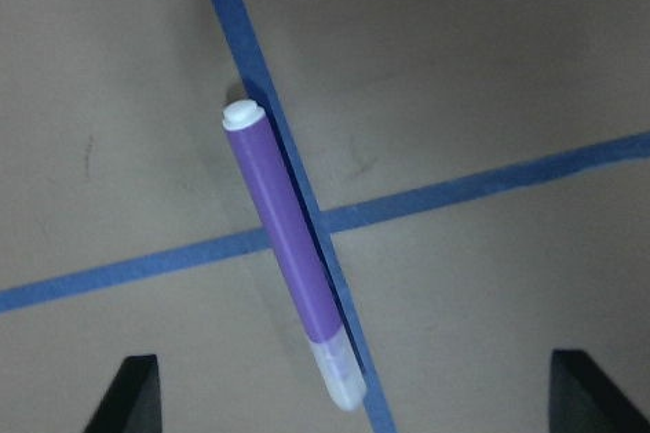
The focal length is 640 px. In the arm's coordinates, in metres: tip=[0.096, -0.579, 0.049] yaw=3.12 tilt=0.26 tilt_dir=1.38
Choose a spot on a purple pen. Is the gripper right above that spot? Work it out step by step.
Purple pen: pixel (252, 141)
Going straight down, the gripper lands at: (346, 227)
Offset right in the picture ≈ -0.031 m
Offset up in the picture ≈ 0.036 m
Picture right, in the arm's axes = (cos(yaw), sin(yaw)) = (cos(3.12), sin(3.12)) = (-1.000, 0.022)
Picture up, in the arm's axes = (-sin(yaw), cos(yaw)) = (-0.022, -1.000)
Move = offset right × picture right + offset up × picture up = -0.031 × (-1.000, 0.022) + 0.036 × (-0.022, -1.000) = (0.030, -0.037) m
Goal = tip + move = (0.096, -0.579) + (0.030, -0.037) = (0.126, -0.616) m
Length of the move = √(0.030² + (-0.037)²) = 0.048 m
Lined up (within 0.02 m)? 0.048 ≥ 0.02, so no
